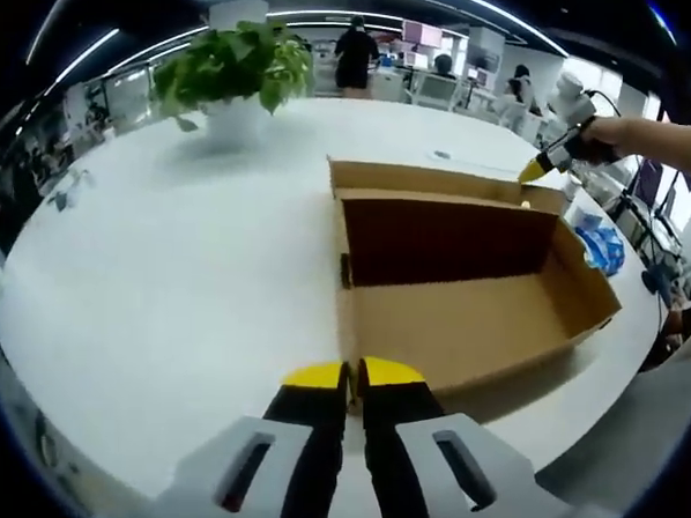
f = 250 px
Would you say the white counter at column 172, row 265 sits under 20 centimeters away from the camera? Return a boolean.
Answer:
False
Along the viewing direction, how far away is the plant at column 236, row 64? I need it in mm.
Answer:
297 millimeters
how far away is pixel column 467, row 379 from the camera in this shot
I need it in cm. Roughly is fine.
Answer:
17 centimeters
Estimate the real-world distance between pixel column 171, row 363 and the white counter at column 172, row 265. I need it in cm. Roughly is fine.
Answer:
13 centimeters
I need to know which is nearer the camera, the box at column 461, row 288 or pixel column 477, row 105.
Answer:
The box at column 461, row 288
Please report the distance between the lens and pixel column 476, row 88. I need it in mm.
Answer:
2661 millimeters
